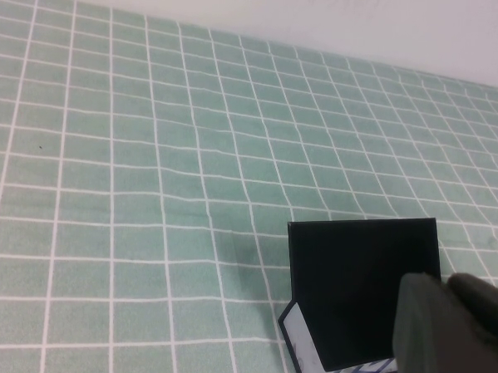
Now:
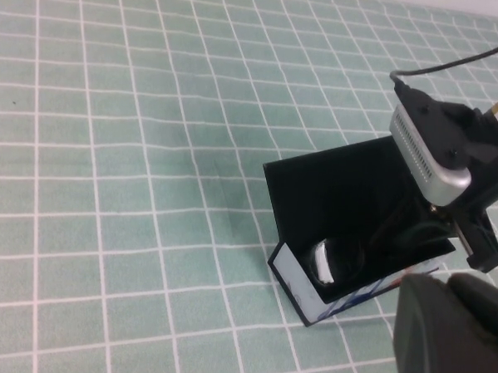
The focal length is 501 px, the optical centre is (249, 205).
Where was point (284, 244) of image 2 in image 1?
[296, 304]
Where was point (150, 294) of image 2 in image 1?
[156, 345]
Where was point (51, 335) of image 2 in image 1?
out of view
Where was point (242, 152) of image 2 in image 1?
[255, 207]
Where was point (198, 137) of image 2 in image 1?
[213, 190]
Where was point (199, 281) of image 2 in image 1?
[206, 334]
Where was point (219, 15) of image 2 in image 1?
[241, 75]
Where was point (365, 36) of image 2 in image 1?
[379, 102]
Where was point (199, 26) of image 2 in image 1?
[222, 85]
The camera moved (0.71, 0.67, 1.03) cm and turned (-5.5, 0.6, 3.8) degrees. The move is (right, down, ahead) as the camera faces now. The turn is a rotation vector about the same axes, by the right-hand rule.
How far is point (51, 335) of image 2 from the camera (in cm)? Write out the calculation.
In image 1: out of view, so can't triangulate
Depth: about 36.3 cm
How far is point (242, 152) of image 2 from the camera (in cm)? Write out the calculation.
In image 1: (255, 207)
Lens distortion: small
Corrected for the turn = (255, 207) rotated by (5.5, -0.6, -3.8) degrees = (248, 159)
Shift in y = 159 - 152 = 7 px, too small to triangulate
Depth: about 53.3 cm
